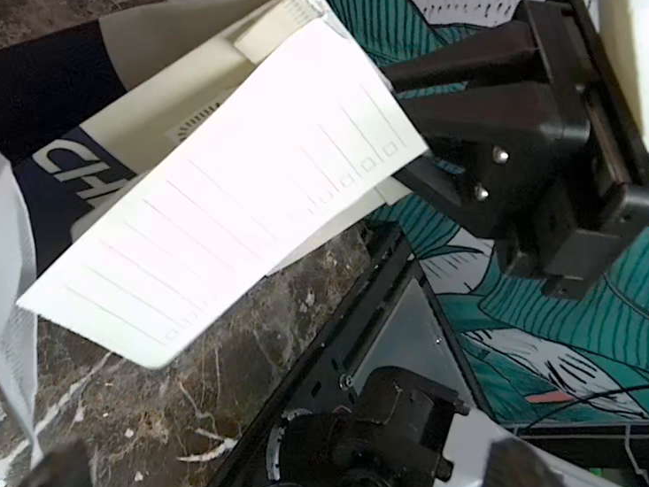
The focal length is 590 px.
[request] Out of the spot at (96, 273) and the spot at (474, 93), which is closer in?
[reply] The spot at (96, 273).
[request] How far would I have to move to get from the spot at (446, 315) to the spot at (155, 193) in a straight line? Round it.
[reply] 26 in.
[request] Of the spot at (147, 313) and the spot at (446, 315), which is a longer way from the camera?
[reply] The spot at (446, 315).
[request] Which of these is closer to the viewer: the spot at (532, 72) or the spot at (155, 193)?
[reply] The spot at (155, 193).
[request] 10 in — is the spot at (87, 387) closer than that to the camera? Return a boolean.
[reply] False
